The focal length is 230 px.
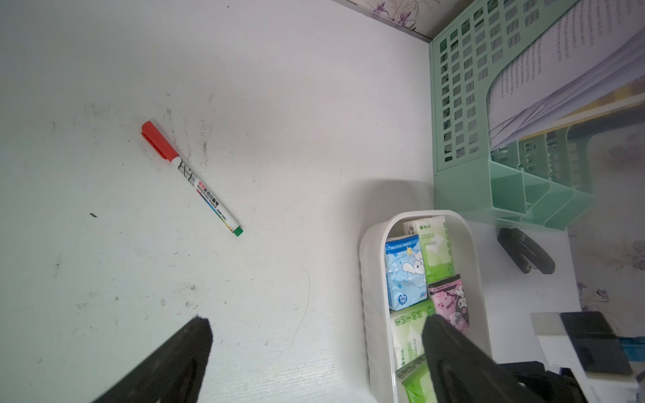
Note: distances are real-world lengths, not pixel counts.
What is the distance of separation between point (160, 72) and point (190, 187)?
0.125 meters

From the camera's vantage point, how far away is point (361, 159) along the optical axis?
34.1 cm

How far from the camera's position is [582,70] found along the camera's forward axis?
234mm

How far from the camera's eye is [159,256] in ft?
0.742

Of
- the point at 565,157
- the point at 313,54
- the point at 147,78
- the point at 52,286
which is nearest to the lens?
the point at 52,286

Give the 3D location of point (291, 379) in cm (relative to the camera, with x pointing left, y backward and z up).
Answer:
(3.1, -25.8, -19.3)

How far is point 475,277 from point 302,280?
0.776 ft

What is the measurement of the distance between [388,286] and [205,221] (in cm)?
21.7

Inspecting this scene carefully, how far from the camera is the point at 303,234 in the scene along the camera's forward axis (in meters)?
0.289

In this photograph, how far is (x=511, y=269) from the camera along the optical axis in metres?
0.448

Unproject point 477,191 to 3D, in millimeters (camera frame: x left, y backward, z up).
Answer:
(-229, -326, 10)

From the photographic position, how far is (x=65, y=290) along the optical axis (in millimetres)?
197

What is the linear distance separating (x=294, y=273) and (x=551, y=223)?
0.537 meters

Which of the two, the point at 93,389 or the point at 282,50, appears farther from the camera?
the point at 282,50

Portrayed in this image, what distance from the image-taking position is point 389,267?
0.261 metres

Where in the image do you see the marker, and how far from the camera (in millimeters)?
[190, 178], 241 millimeters

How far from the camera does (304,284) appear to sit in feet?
0.919

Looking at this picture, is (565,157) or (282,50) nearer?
(282,50)
